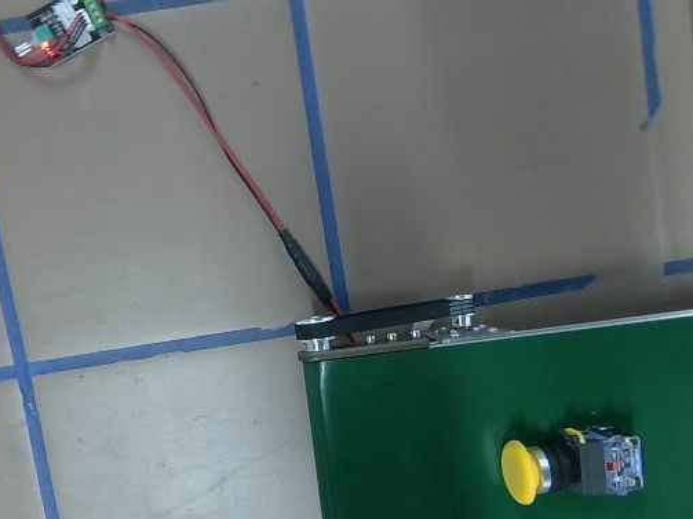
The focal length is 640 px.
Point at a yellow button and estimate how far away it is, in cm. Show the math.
Position in the image: (522, 475)
Endpoints: (513, 439), (529, 503)
Size in the image = √((529 - 513)² + (503 - 439)²) = 66 px
True size ≈ 4.0 cm
Distance = focal length · true size / size in the image = 640 · 4.0 / 66 = 38.8 cm
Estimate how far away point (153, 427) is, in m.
0.481
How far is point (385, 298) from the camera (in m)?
0.475
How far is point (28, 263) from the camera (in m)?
0.466
